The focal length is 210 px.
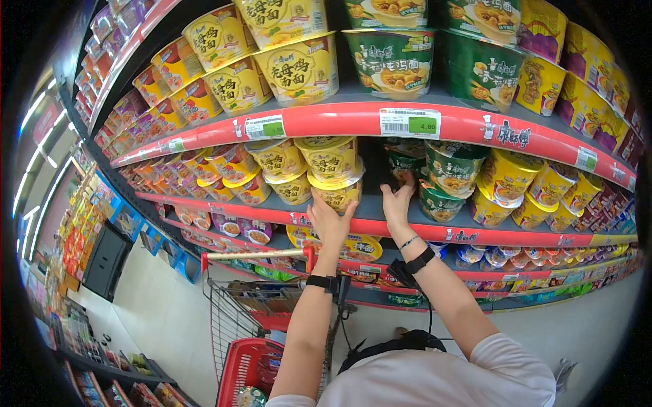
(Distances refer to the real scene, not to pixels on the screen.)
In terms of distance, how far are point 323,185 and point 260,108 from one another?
212mm

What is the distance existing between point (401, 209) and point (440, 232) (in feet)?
0.435

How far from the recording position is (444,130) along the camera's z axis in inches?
9.61

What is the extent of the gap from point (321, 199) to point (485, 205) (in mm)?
382

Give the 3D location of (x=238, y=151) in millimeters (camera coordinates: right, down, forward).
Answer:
(-232, -128, 461)

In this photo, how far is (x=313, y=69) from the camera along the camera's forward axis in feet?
0.802

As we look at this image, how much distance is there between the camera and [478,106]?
211 mm

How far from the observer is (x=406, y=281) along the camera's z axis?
0.393 metres

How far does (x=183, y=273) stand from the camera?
141.6 centimetres

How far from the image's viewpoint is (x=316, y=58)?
234 mm

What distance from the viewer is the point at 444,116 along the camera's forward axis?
9.21 inches

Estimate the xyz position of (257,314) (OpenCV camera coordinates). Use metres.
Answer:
(-0.330, 0.479, 0.772)

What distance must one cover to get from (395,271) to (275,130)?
14.01 inches

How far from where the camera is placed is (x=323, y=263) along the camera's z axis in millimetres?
421

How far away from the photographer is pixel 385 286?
903mm

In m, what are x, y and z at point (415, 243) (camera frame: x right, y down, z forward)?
(0.158, 0.078, 0.375)
